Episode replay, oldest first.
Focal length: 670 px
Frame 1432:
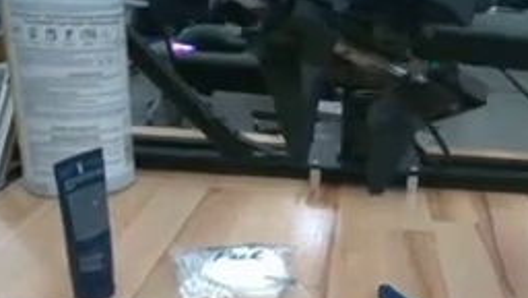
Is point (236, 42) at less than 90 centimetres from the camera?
No
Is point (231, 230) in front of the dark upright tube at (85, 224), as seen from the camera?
No
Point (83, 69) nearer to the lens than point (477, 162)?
Yes
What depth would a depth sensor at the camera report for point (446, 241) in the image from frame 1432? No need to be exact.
58 centimetres from the camera.
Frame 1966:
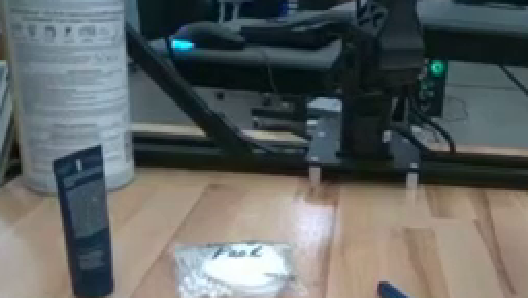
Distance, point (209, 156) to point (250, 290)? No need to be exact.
Around 32 centimetres, point to point.
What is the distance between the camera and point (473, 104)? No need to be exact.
The camera is 362 centimetres from point (473, 104).
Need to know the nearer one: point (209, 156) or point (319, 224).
The nearer one is point (319, 224).
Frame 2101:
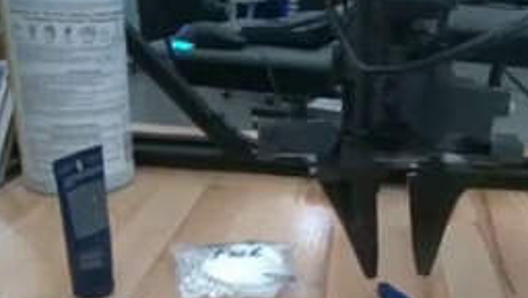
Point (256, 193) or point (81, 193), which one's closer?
It's point (81, 193).
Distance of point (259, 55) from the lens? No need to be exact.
Close to 116 centimetres.
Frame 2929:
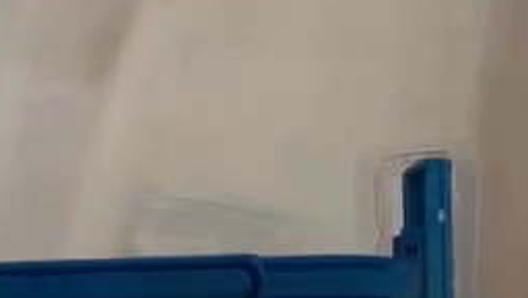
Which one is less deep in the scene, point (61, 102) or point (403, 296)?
Point (403, 296) is closer.
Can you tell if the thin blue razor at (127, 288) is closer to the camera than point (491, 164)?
Yes
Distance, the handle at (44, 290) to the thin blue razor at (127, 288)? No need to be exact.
I get 1 centimetre.
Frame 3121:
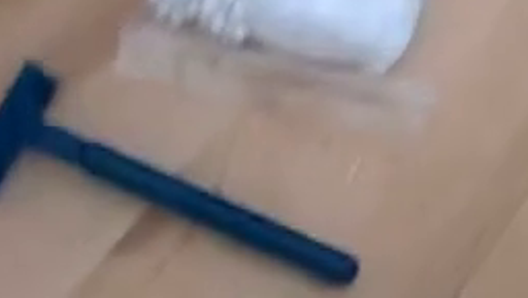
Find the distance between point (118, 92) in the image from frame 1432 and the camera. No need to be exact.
About 68 centimetres.
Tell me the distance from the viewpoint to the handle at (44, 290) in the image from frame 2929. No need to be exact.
Its depth is about 10 centimetres.
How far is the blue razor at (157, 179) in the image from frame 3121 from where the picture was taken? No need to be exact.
Approximately 20 centimetres.
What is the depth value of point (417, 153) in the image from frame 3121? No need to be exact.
About 22 centimetres.
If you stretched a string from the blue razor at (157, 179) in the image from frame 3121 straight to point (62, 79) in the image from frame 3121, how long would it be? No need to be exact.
~5 centimetres
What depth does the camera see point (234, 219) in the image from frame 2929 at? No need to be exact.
Roughly 18 centimetres.
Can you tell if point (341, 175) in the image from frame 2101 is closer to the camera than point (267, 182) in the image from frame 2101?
Yes
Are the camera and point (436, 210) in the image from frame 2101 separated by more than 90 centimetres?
No
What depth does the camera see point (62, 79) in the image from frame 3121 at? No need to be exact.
Roughly 22 centimetres.
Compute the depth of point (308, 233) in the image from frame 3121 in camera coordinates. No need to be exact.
Roughly 21 centimetres from the viewpoint.
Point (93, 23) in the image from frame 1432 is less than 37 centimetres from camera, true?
No
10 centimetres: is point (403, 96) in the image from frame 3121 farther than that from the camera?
Yes
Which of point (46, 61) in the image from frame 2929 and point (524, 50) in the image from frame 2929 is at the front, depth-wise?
Looks like point (46, 61) in the image from frame 2929.
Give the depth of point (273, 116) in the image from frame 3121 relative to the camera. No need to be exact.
About 22 centimetres from the camera.
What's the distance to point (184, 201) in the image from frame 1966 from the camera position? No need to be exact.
It's roughly 66 centimetres from the lens.
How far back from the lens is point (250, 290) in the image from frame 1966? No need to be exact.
The camera is 46 centimetres from point (250, 290) in the image from frame 1966.
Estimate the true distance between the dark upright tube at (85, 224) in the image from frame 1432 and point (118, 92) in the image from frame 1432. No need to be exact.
Straight line: 24 centimetres.
